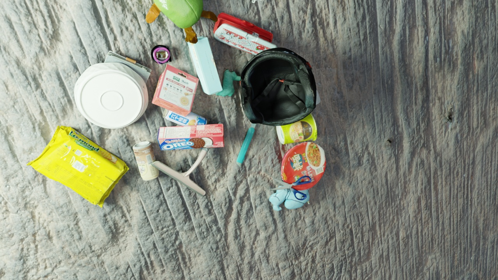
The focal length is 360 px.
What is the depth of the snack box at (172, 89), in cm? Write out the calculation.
Edges: (184, 71), (168, 109)
Actual span ≈ 12.8 cm
Apparent span = √((184 − 168)² + (109 − 71)²) = 41 px
Distance = focal length × actual span ÷ apparent span = 360 × 12.8 ÷ 41 = 112.4 cm
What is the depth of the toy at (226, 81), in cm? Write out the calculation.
Edges: (234, 71), (225, 96)
Actual span ≈ 8.9 cm
Apparent span = √((234 − 225)² + (96 − 71)²) = 27 px
Distance = focal length × actual span ÷ apparent span = 360 × 8.9 ÷ 27 = 118.7 cm
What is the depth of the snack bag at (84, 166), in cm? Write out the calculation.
Edges: (47, 143), (114, 186)
Actual span ≈ 23.7 cm
Apparent span = √((114 − 47)² + (186 − 143)²) = 80 px
Distance = focal length × actual span ÷ apparent span = 360 × 23.7 ÷ 80 = 106.7 cm
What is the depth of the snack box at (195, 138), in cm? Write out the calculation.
Edges: (157, 138), (223, 135)
Actual span ≈ 21.0 cm
Apparent span = √((223 − 157)² + (138 − 135)²) = 66 px
Distance = focal length × actual span ÷ apparent span = 360 × 21.0 ÷ 66 = 114.5 cm
